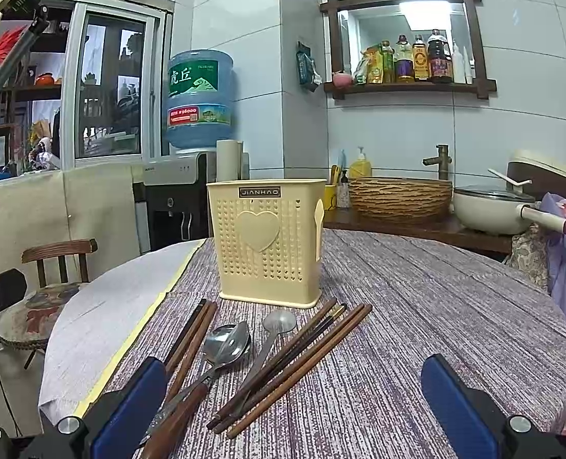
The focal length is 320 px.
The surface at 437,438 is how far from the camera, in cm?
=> 15.6
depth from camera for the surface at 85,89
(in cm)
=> 96.6
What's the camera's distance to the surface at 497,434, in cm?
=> 5.4
